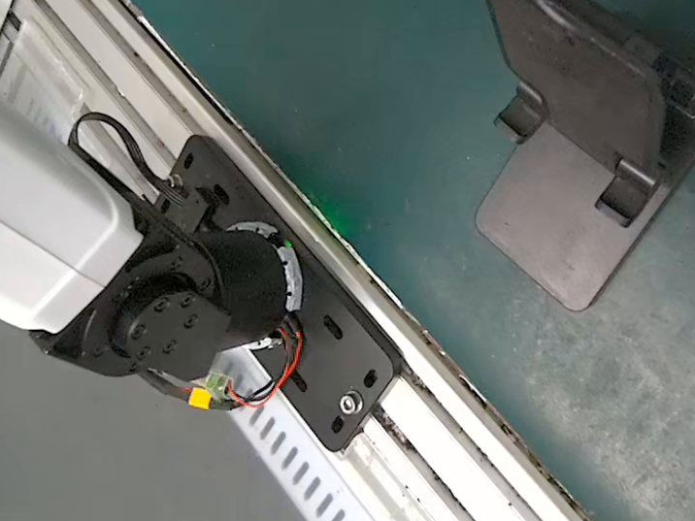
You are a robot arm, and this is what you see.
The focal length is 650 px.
Operator: What is the distance between the camera and the spot at pixel (471, 232)? I need it in cm.
Robot: 33.3 centimeters.
Operator: The spot at pixel (434, 236) or the spot at pixel (182, 294), which one's closer?
Robot: The spot at pixel (182, 294).
Operator: Estimate the real-world distance between the spot at pixel (471, 232) and the spot at pixel (459, 135). I need it in cm.
Robot: 4.8 centimeters.
Operator: Estimate the real-world distance between the spot at pixel (182, 294) and the spot at pixel (434, 236). I need it in cm.
Robot: 13.1 centimeters.
Operator: Quick one: the spot at pixel (631, 458) or the spot at pixel (442, 264), which is farther out from the camera?
Robot: The spot at pixel (442, 264).
Operator: depth from camera for the spot at pixel (459, 135)
I need it in cm.
Robot: 33.3 centimeters.
Operator: How far are the spot at pixel (442, 264) and the spot at pixel (528, 331) from each other? I need it in cm.
Robot: 5.6 centimeters.
